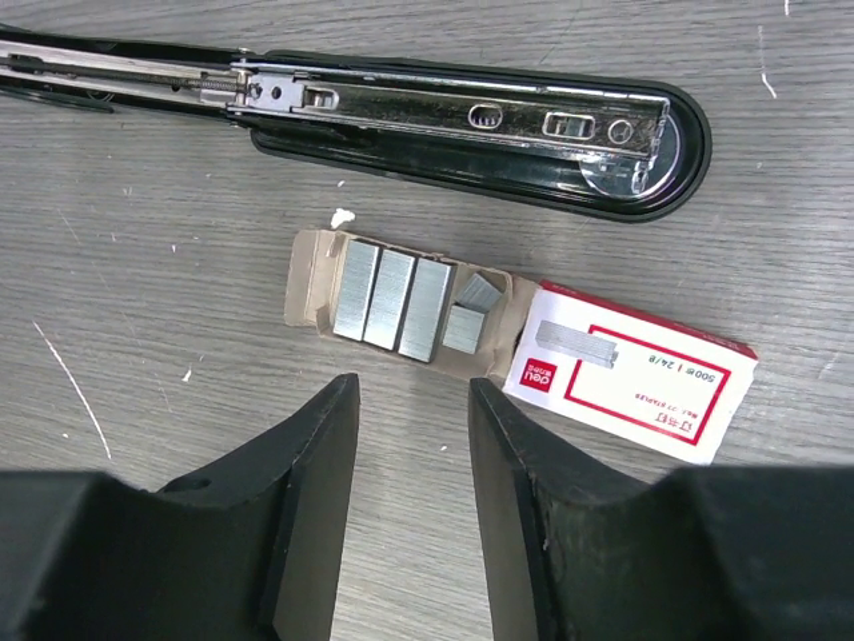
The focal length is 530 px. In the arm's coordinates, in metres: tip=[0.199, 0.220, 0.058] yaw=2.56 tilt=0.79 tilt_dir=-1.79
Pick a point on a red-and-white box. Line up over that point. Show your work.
Red-and-white box: at (647, 379)
Spot straight below the gripper: (457, 357)
Offset right in the picture ≈ 0.064 m
Offset up in the picture ≈ -0.001 m
Picture right, in the arm's axes = (cos(yaw), sin(yaw)) = (cos(2.56), sin(2.56)) = (-0.836, 0.549)
Picture up, in the arm's axes = (-sin(yaw), cos(yaw)) = (-0.549, -0.836)
Move = offset right × picture right + offset up × picture up = 0.064 × (-0.836, 0.549) + (-0.001) × (-0.549, -0.836) = (-0.053, 0.036) m
New position = tip + move = (0.199, 0.220) + (-0.053, 0.036) = (0.146, 0.256) m
Length of the move = √((-0.053)² + 0.036²) = 0.064 m
Lined up to begin with (within 0.02 m)? 0.064 ≥ 0.02, so no
